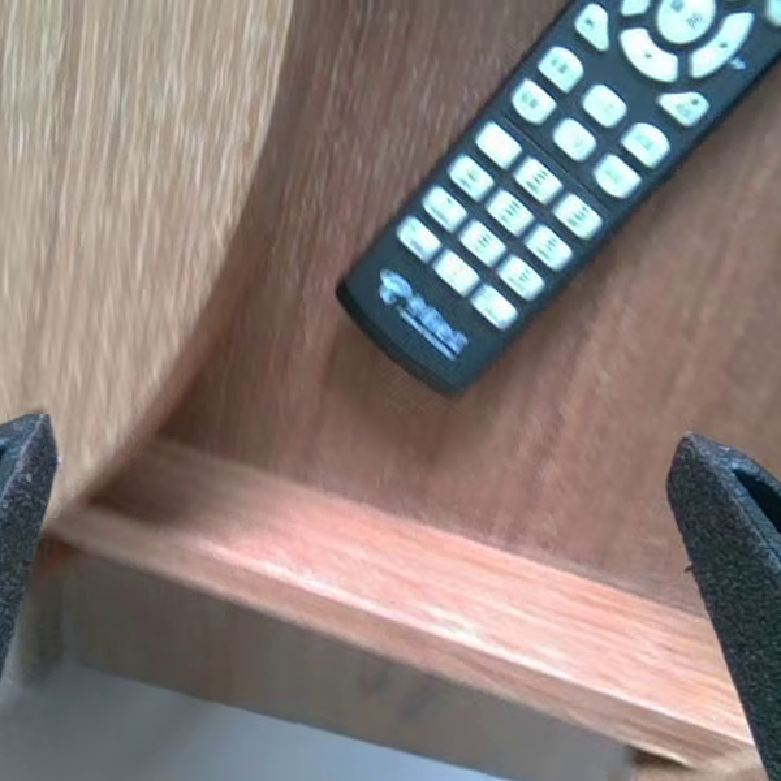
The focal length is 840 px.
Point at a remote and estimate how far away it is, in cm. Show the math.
Pixel: (641, 67)
Opposite edges: (508, 79), (638, 202)
Size in pixels = √((638 − 508)² + (202 − 79)²) = 179 px
Real size ≈ 5.0 cm
Distance = focal length × real size / size in pixels = 840 × 5.0 / 179 = 23.5 cm
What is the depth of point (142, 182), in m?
0.195
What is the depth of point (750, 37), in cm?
20.8
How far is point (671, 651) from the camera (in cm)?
24.8
